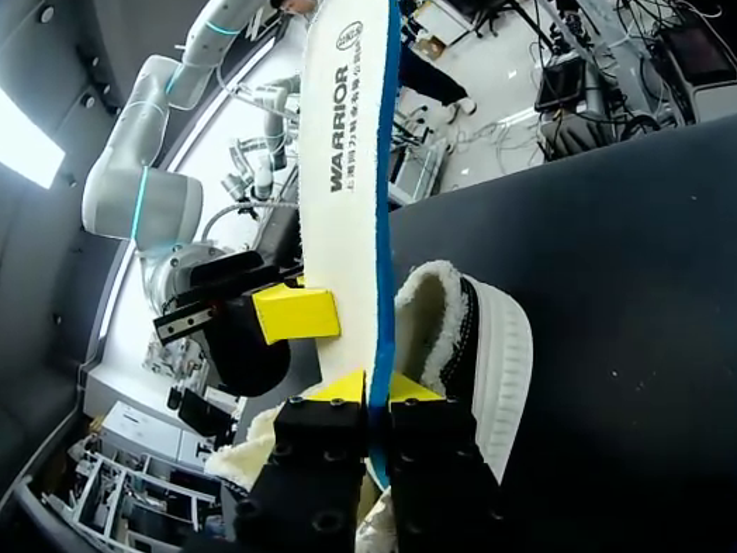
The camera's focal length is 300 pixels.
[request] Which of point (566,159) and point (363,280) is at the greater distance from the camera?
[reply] point (566,159)
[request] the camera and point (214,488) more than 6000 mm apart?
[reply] no
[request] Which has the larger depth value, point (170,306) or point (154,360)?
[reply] point (154,360)
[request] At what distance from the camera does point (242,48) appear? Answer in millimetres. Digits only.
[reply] 3804
